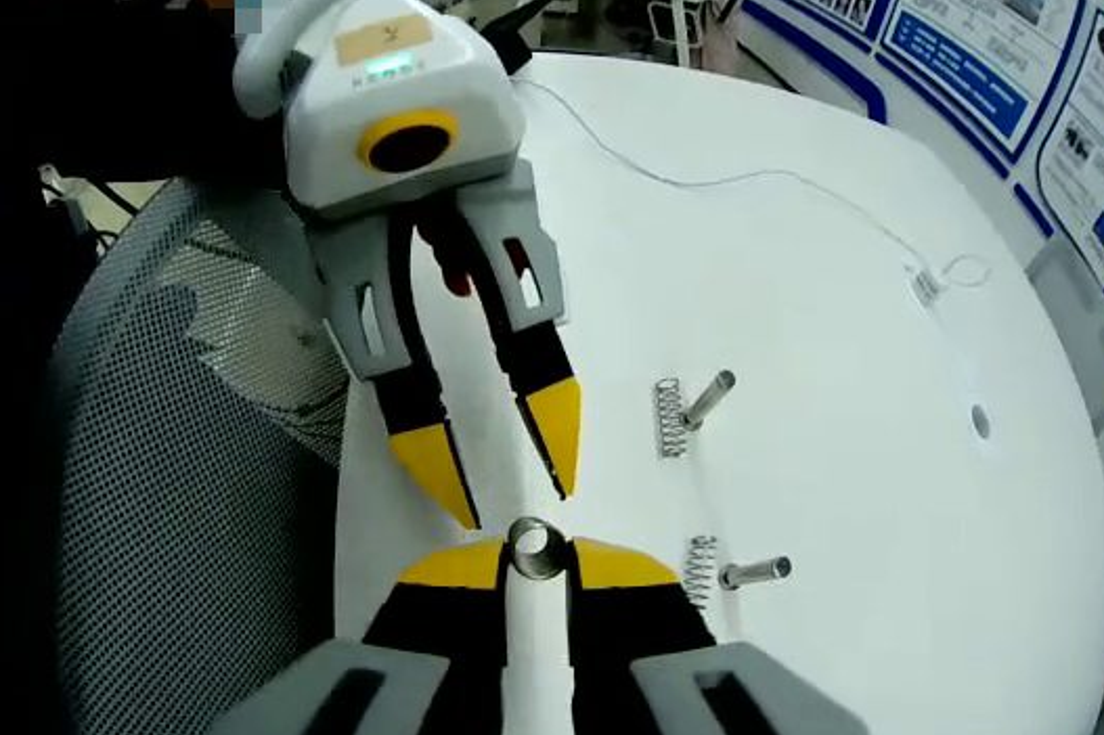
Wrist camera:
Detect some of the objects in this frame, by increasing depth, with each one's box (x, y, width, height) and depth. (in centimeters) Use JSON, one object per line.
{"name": "metal spring", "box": [683, 534, 36, 77], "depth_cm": 22.7}
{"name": "metal spring", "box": [656, 377, 33, 82], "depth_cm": 26.6}

